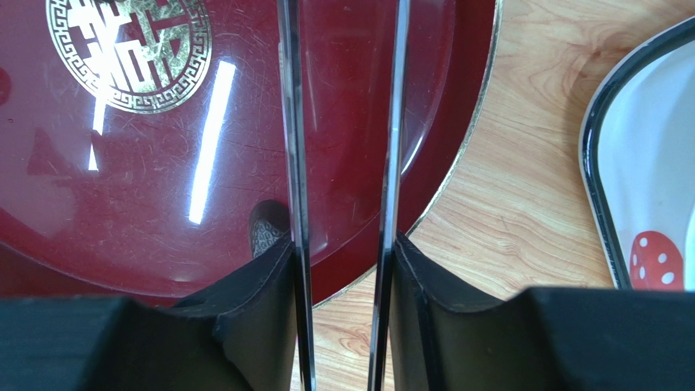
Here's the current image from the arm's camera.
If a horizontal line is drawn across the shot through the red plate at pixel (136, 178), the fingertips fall below it.
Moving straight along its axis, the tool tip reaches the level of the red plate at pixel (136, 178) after 3.5 cm.
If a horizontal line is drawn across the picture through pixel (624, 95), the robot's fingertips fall below it.
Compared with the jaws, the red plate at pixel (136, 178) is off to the left.
